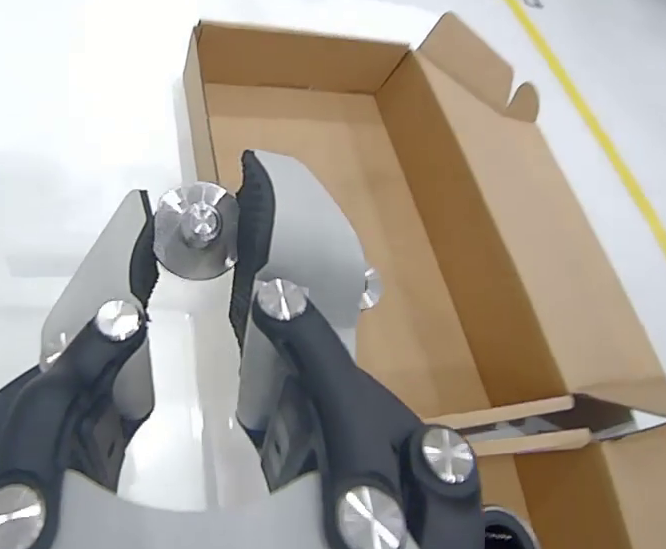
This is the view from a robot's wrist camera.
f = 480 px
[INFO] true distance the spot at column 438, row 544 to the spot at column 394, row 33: 60.2 cm
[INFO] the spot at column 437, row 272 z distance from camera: 44.2 cm
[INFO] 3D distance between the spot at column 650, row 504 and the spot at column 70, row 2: 62.0 cm
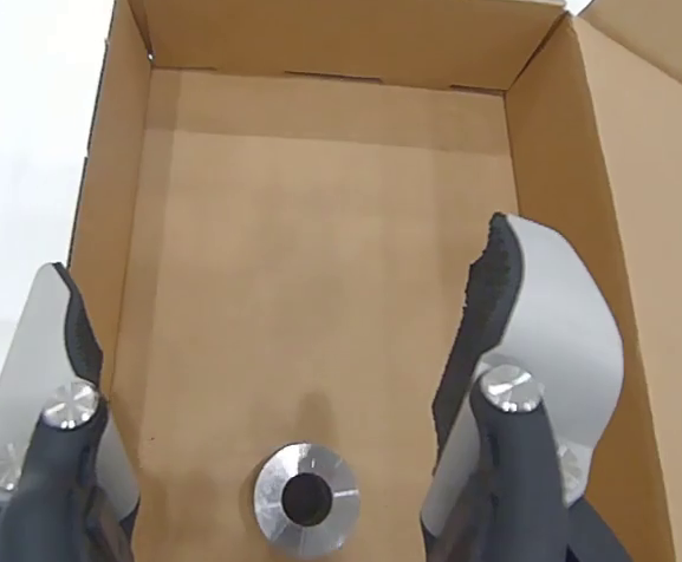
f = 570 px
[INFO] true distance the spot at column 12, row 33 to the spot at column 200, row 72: 11.1 cm
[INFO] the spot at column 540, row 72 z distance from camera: 29.7 cm
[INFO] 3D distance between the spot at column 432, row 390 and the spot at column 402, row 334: 2.9 cm
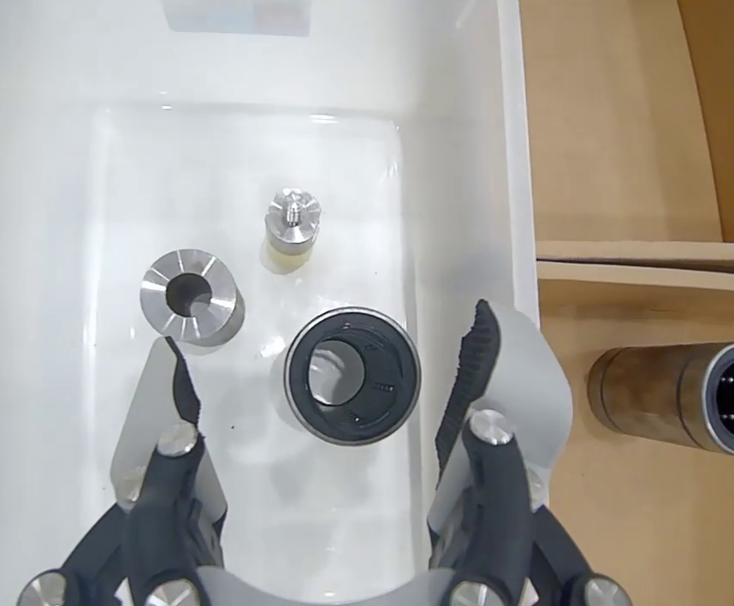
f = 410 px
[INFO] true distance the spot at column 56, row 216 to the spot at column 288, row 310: 12.7 cm
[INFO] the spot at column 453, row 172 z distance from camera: 18.9 cm
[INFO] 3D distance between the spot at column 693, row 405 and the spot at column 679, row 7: 29.7 cm
